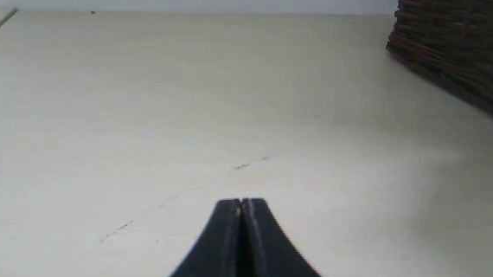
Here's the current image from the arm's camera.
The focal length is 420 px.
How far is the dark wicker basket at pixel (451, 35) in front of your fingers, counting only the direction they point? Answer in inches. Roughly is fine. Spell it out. fourteen inches
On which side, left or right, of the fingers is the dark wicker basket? right
